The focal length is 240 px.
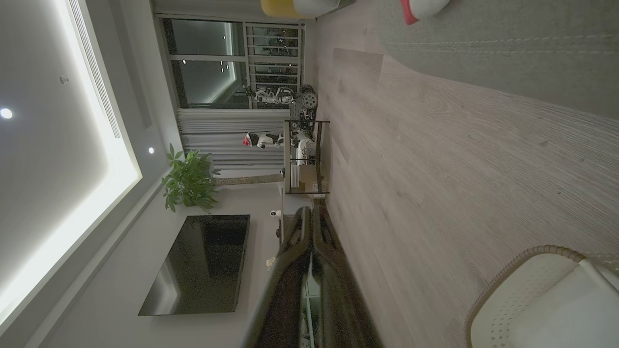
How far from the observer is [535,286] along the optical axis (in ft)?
1.283

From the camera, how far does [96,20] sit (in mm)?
2718

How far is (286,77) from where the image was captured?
3796 mm

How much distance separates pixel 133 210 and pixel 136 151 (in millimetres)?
865

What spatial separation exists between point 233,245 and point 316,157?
1267 millimetres

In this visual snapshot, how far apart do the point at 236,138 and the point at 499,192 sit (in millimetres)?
3727

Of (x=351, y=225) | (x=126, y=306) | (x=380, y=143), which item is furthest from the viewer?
(x=126, y=306)

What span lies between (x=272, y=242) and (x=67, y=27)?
311.8cm

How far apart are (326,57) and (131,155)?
2.800 m

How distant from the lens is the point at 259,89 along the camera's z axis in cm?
345.3

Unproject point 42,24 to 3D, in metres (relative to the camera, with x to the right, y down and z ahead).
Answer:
(-2.549, -1.426, 2.194)

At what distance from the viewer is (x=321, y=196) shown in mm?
2782

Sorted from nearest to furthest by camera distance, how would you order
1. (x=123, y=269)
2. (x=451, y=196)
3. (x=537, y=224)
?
(x=537, y=224) < (x=451, y=196) < (x=123, y=269)

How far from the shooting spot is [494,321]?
0.474 m

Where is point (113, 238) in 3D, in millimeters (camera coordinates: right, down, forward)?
(-2169, 711, 2679)

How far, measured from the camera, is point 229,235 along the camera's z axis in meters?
2.614

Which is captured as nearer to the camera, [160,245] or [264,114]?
[160,245]

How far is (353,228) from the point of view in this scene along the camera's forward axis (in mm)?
1726

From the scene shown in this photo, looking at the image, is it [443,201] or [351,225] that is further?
[351,225]

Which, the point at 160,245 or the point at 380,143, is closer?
the point at 380,143

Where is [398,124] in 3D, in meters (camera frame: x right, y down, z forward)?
(0.364, -0.201, 1.001)

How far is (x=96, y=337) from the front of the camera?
1828 millimetres

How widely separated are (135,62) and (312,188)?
3.079 m
